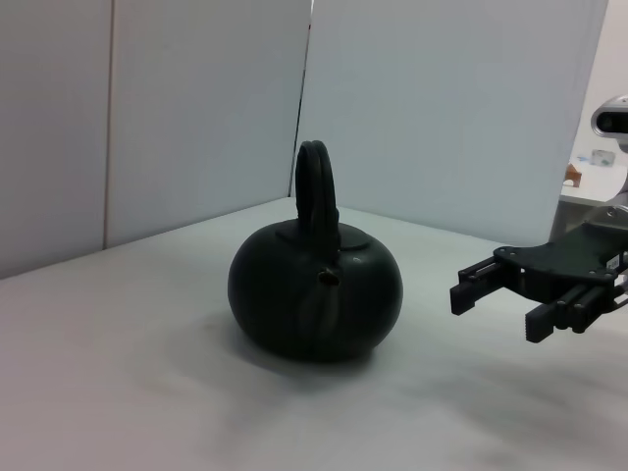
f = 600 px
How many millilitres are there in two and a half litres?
There are 2,500 millilitres in two and a half litres.

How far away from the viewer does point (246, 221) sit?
815 millimeters

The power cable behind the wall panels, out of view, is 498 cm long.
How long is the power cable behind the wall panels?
The power cable is 498 cm long.

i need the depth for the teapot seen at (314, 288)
394 millimeters

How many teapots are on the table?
One

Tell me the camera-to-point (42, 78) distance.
511 millimeters

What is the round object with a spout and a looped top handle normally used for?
Brewing or pouring tea

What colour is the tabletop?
White

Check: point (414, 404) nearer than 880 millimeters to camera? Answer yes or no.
yes

